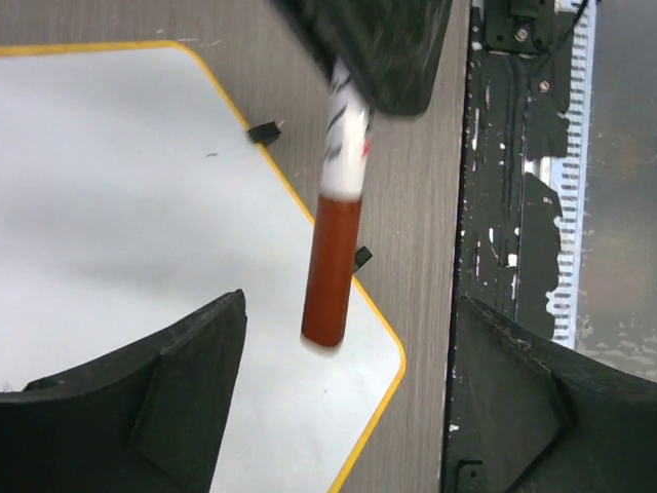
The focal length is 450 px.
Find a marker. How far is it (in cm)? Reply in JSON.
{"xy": [340, 194], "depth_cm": 10.2}
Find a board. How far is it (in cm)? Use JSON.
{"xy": [113, 211], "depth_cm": 26.9}
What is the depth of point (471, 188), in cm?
44.0
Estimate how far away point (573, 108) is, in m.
0.45
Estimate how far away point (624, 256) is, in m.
0.46
